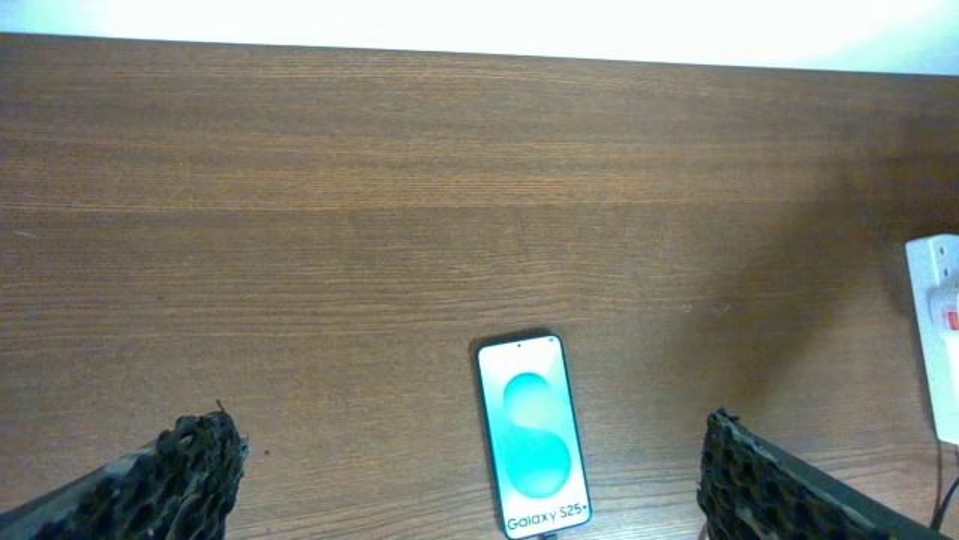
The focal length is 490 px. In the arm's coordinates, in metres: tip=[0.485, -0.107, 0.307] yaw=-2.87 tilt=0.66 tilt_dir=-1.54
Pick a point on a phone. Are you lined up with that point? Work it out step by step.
Phone: pixel (525, 381)
Spot straight below the gripper: (408, 381)
Error right in the picture: about 0.098 m
Error up in the picture: about 0.001 m
Picture right, in the arm's axes = (cos(yaw), sin(yaw)) = (cos(-2.87), sin(-2.87)) = (-0.963, -0.268)
Picture up, in the arm's axes = (-sin(yaw), cos(yaw)) = (0.268, -0.963)
Move = error right * picture right + error up * picture up = 0.098 * (-0.963, -0.268) + 0.001 * (0.268, -0.963) = (-0.094, -0.027) m
Target = tip + move = (0.485, -0.107) + (-0.094, -0.027) = (0.391, -0.134) m
Length of the move = sqrt((-0.094)^2 + (-0.027)^2) = 0.098 m
Lined up (within 0.02 m)? 0.098 >= 0.02, so no
